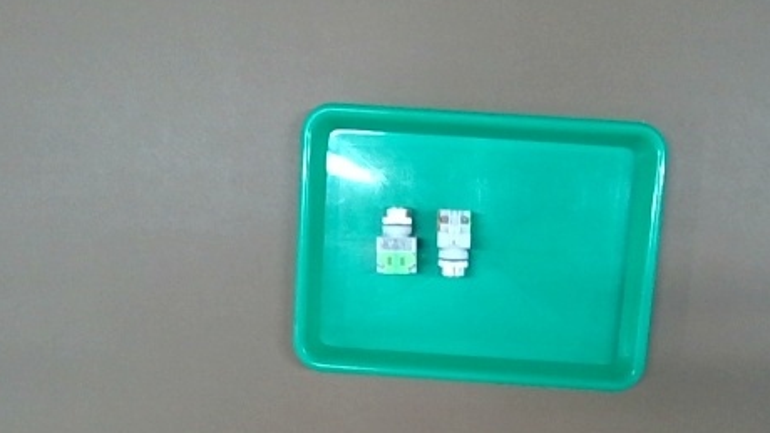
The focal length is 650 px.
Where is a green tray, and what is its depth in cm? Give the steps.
Location: (548, 310)
Edge pixels: (299, 235), (655, 258)
Apparent span = sqrt((655 - 299)^2 + (258 - 235)^2) = 357 px
True span: about 33.8 cm
Depth = focal length * true span / apparent span = 650 * 33.8 / 357 = 61.5 cm
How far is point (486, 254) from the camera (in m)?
0.635
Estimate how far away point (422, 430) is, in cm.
65.9
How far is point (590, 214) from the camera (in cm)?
62.8
